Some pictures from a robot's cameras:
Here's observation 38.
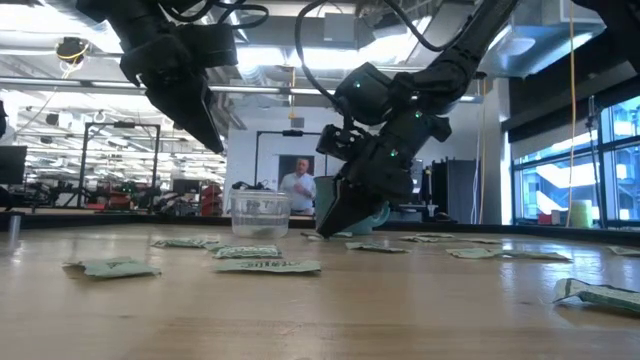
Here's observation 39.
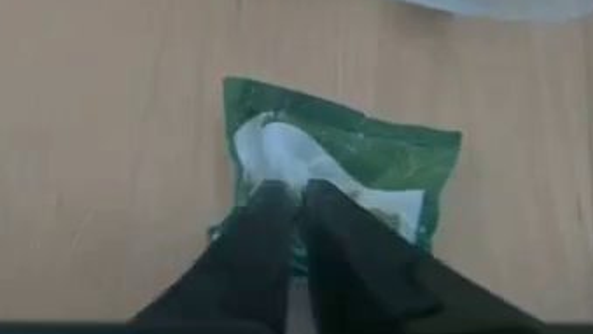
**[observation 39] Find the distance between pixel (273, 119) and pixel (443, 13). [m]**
Approximately 0.05 m

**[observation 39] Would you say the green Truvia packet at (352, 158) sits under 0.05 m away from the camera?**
No

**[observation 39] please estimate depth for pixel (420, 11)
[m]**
Approximately 0.12 m

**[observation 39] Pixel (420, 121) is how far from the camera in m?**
Approximately 0.12 m

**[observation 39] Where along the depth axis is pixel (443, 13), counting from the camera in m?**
Approximately 0.13 m

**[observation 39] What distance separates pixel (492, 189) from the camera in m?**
Approximately 0.12 m

